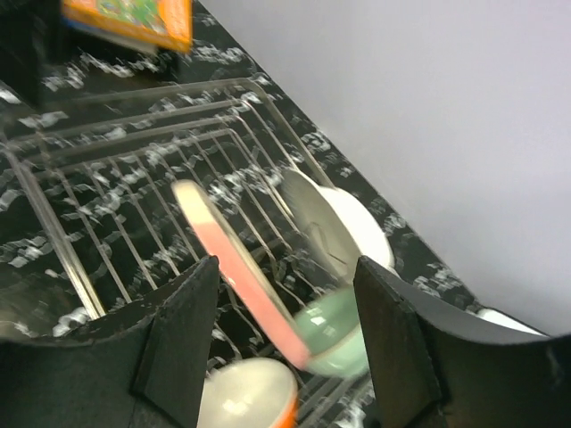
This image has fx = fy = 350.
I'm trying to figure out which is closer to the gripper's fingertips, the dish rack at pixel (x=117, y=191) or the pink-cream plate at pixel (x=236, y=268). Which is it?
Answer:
The pink-cream plate
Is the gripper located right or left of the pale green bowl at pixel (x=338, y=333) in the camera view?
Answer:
Left
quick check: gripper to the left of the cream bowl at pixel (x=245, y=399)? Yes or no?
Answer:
No
